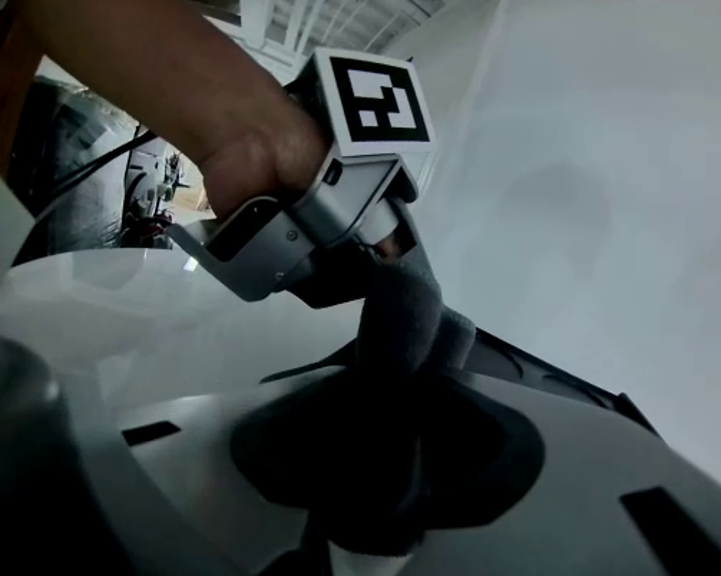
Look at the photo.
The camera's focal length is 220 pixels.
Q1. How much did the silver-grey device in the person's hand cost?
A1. I can't tell what it cost from the photo.

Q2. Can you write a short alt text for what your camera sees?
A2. A wrist-camera view of a person's hand in a grey device with a black-and-white square marker, above dark gripper fingers and a pale surface.

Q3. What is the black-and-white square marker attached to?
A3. The grey device on the person's hand

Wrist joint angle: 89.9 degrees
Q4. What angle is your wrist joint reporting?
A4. My wrist joint is reporting 89.9 degrees.

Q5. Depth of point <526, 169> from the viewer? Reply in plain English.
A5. Somewhere near 11.5in.

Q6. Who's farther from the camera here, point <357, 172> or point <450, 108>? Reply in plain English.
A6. Point <450, 108> is further.

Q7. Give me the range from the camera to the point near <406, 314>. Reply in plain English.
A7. I'd estimate 2.9in.

